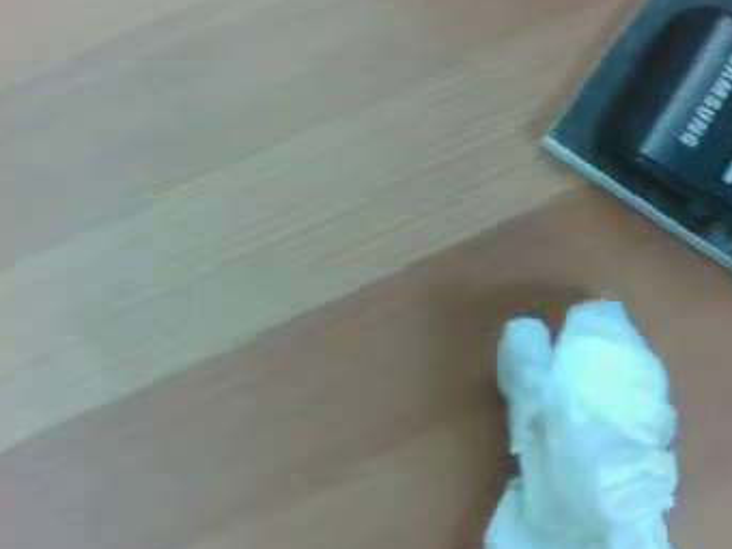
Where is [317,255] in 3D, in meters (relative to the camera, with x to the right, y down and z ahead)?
(-0.013, -0.005, 0.337)

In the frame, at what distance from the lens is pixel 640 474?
29.6cm

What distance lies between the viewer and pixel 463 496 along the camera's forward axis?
1.105 ft

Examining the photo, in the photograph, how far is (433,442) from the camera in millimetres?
337

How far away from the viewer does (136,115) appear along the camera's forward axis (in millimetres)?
335

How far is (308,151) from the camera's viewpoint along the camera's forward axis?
33.8cm

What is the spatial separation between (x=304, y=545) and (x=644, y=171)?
5.07 inches

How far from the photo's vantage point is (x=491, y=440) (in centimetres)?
33.8

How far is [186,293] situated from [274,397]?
0.116ft

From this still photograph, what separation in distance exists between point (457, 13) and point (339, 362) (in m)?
0.097

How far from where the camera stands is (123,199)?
33.3 cm

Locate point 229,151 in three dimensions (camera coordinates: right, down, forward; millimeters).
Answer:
(-36, -32, 336)

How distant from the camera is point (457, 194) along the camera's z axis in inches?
13.41

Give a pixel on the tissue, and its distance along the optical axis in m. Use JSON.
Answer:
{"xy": [588, 528], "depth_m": 0.299}

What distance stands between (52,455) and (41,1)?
0.118m
